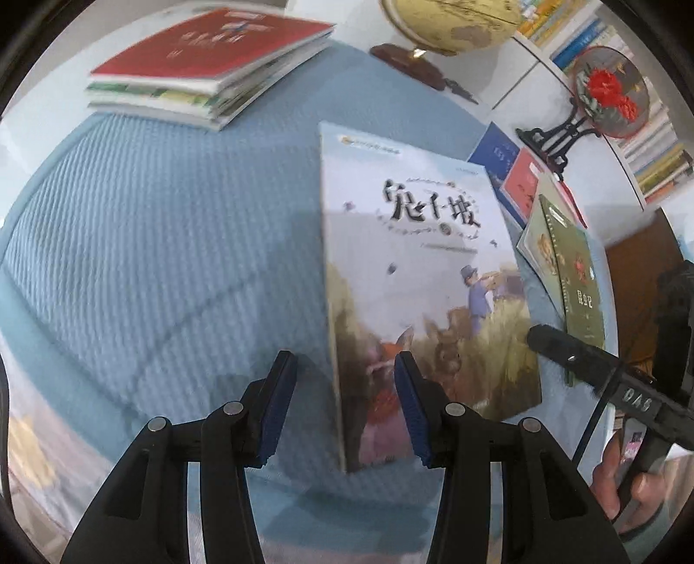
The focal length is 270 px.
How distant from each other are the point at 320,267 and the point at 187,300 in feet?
0.237

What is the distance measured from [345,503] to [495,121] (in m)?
0.574

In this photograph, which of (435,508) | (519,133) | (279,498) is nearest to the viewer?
(279,498)

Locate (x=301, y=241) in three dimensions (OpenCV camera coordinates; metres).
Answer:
(-0.024, -0.027, 0.144)

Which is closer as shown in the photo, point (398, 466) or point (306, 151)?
point (398, 466)

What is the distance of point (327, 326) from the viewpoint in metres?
0.135

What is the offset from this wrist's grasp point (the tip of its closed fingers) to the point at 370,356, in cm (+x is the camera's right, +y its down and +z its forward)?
(1.4, 0.0, 0.6)

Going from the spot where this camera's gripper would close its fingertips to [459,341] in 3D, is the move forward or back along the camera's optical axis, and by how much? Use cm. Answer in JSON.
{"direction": "forward", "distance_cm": 2.6}

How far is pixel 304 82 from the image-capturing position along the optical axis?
0.196 m

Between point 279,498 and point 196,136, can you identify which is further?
point 196,136

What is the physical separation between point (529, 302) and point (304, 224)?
206 mm

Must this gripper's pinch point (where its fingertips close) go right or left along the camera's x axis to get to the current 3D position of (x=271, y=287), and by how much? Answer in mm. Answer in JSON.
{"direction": "left", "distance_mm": 36}

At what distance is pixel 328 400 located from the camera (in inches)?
4.84

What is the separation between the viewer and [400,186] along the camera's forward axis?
184 mm

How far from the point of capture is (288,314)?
13.0 cm

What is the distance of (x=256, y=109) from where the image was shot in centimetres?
16.6

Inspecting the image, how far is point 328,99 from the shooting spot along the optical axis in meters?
0.197

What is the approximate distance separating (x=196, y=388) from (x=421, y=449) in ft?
0.323

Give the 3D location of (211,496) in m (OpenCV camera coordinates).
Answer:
(-0.031, 0.048, 0.042)

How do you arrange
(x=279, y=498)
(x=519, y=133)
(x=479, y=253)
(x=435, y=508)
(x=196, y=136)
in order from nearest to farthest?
1. (x=279, y=498)
2. (x=435, y=508)
3. (x=196, y=136)
4. (x=479, y=253)
5. (x=519, y=133)

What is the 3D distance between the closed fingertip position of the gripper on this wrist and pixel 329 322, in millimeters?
20

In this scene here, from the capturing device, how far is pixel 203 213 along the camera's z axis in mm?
129

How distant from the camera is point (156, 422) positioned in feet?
0.206

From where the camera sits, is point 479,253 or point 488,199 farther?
point 488,199

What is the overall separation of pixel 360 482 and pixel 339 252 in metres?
0.127

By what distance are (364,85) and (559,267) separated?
11.62 inches

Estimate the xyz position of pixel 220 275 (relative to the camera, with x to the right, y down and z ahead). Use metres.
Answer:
(-0.062, -0.007, 0.123)
